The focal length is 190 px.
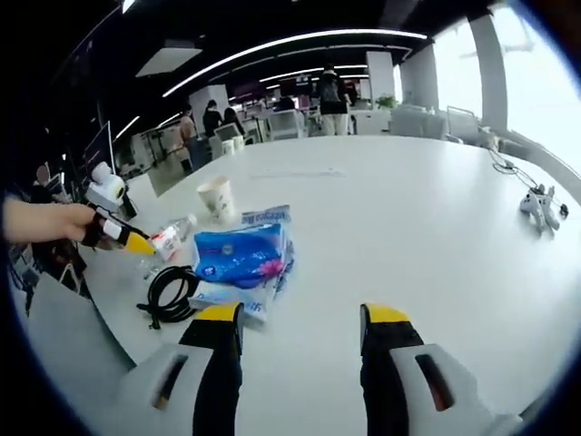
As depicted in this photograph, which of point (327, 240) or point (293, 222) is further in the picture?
point (293, 222)

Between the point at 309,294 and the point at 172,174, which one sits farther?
the point at 172,174

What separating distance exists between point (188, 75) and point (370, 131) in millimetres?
4456

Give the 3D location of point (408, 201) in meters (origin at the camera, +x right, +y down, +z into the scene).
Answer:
(0.223, -0.042, 0.350)

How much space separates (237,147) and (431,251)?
116.0 cm

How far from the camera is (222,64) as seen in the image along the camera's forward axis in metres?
3.52

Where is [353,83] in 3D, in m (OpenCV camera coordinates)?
(1.541, -3.971, 4.292)

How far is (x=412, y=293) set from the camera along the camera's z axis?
7.39 inches

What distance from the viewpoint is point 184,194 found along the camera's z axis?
60.4cm

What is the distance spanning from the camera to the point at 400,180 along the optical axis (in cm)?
43.3

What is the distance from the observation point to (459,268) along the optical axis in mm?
193

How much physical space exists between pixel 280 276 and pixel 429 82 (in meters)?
5.13

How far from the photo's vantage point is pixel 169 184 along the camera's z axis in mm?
3641

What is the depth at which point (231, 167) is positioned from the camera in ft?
2.52

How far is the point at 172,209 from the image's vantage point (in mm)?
511

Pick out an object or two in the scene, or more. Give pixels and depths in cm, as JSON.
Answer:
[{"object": "tissue pack", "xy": [241, 255], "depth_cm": 25.7}]

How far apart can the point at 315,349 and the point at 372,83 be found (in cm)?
588.9

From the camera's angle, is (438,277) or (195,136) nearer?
(438,277)
